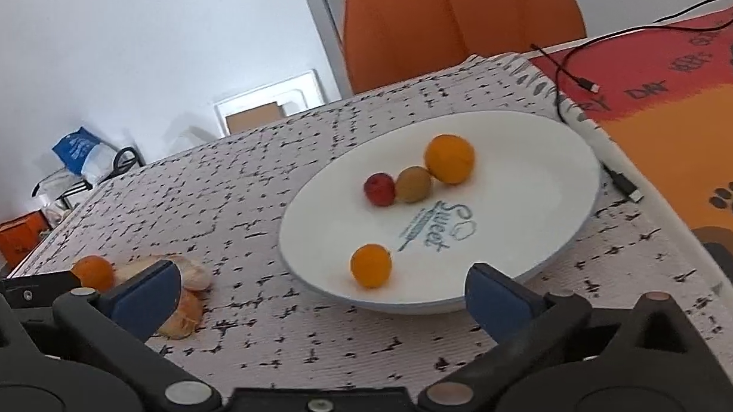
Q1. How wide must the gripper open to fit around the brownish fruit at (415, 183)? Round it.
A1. My estimate is 3 centimetres.

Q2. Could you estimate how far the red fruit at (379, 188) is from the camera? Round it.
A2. It's 32 centimetres away.

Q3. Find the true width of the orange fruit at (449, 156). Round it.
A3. Best guess: 4 centimetres.

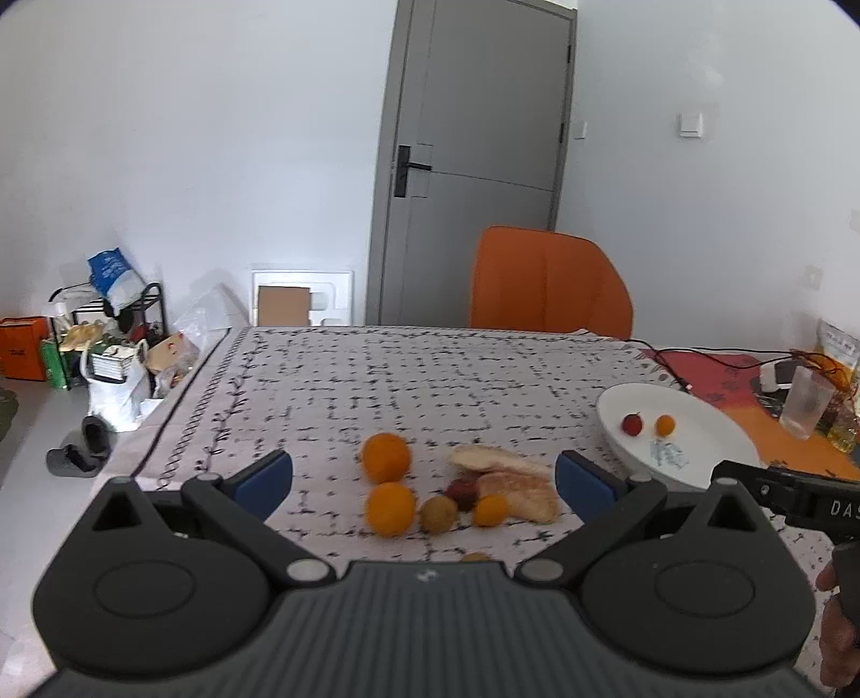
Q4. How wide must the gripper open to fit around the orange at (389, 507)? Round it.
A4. My estimate is 3 centimetres.

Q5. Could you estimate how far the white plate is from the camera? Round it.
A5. It's 39 centimetres away.

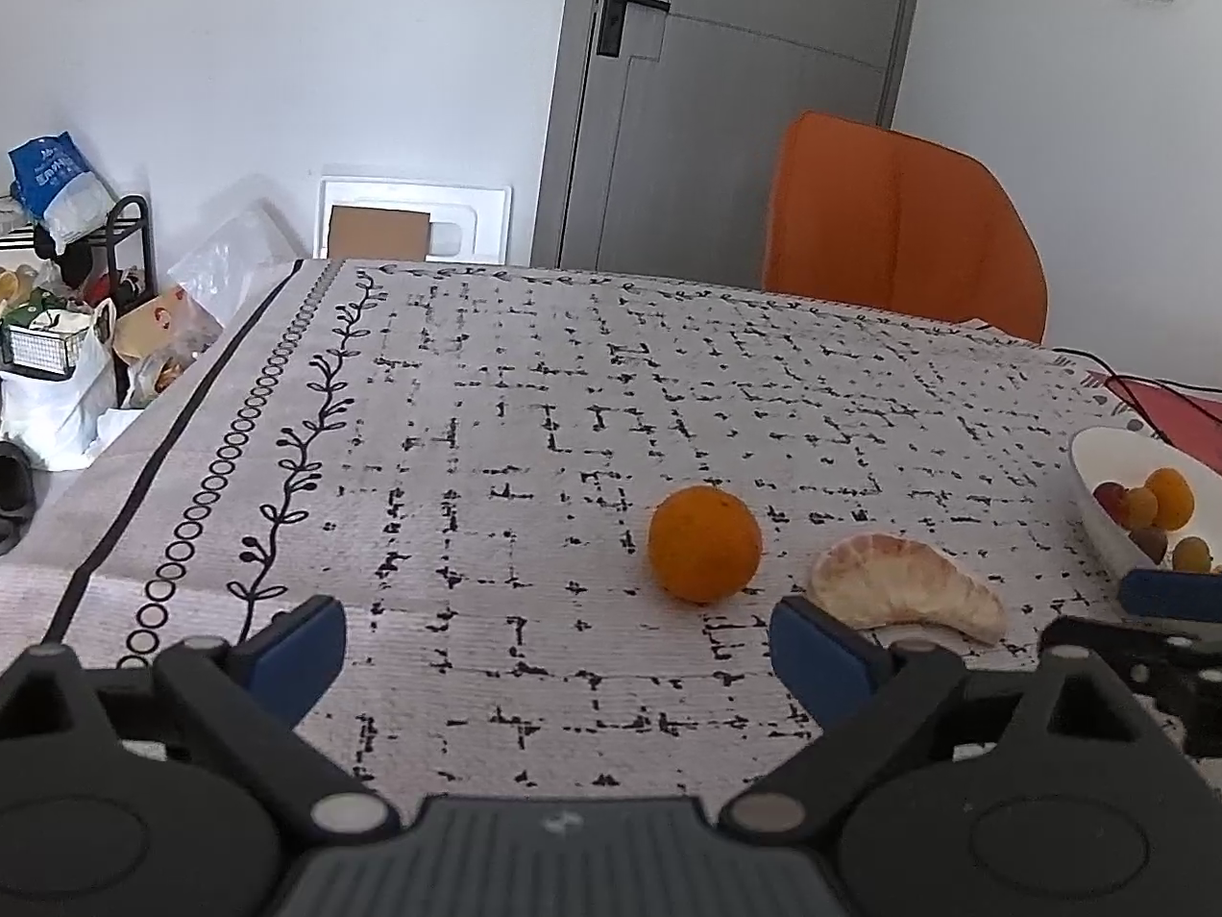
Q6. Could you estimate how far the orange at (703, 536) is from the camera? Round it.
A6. It's 23 centimetres away.

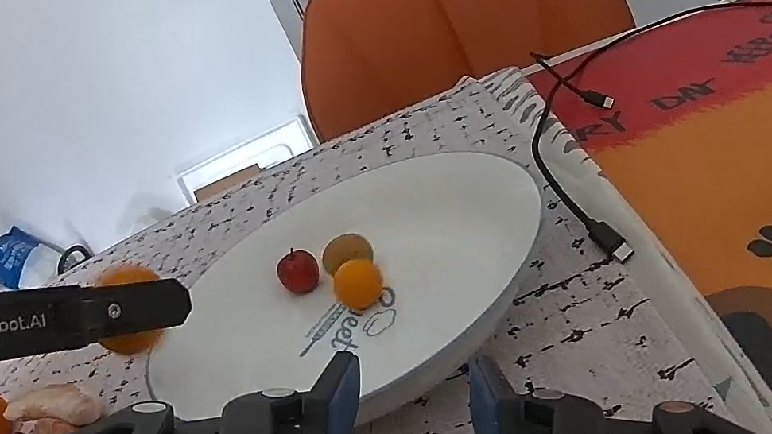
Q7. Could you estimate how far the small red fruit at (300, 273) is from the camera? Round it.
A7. It's 32 centimetres away.

